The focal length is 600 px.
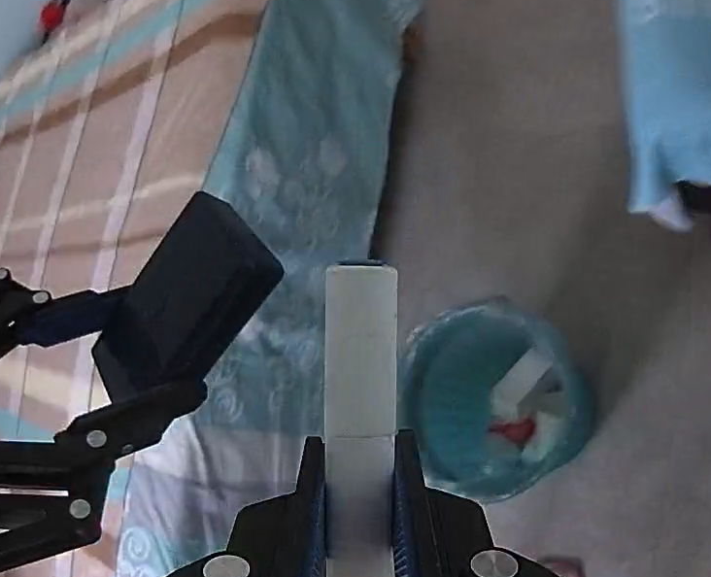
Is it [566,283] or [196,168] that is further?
[566,283]

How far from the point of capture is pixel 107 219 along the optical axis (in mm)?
938

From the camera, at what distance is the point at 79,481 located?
0.178 metres

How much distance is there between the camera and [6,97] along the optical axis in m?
1.579

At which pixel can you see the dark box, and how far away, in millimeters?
(193, 294), 221 millimeters

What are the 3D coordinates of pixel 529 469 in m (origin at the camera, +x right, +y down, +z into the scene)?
(0.216, 0.223, 0.694)

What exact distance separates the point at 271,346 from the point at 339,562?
0.760 m

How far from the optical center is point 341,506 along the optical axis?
0.114 metres

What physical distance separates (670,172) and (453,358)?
39.7cm

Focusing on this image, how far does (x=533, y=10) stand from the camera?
1.060m

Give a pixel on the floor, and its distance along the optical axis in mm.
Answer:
[495, 111], 1063 mm

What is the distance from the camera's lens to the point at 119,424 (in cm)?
19.6

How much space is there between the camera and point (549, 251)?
94.6 cm

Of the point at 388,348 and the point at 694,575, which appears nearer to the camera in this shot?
the point at 388,348

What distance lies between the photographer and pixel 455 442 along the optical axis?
0.811 meters

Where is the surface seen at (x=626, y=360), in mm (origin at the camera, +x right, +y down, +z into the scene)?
(408, 107, 832)

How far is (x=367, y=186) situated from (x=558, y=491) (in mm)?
594

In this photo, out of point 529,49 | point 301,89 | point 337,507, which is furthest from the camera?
point 529,49

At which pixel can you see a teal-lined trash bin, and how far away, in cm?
(495,397), 84.1 cm

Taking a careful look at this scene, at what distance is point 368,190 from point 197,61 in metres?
0.365
